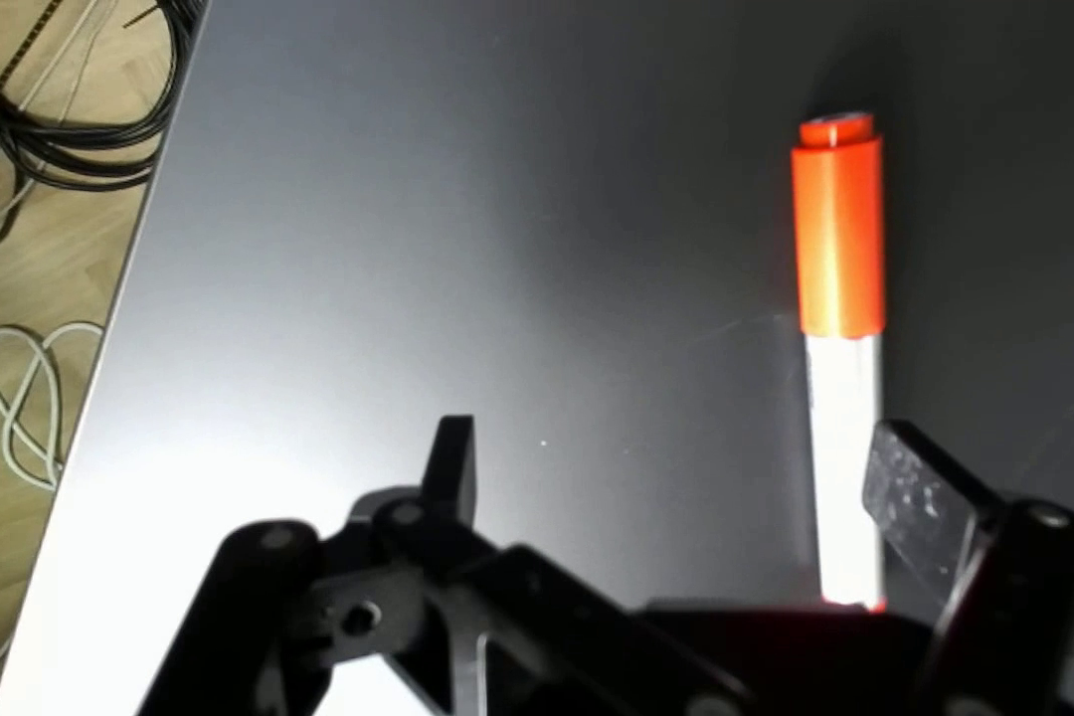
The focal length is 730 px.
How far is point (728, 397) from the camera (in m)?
0.196
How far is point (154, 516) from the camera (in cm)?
20.6
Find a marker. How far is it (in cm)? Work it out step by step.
Pixel: (837, 192)
Endpoints: (808, 363), (880, 360)
Apparent span = sqrt((880 - 808)^2 + (363 - 360)^2) = 72 px
Physical span: about 1.7 cm
Depth = focal length * physical span / apparent span = 730 * 1.7 / 72 = 17.2 cm
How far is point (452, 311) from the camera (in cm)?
18.6
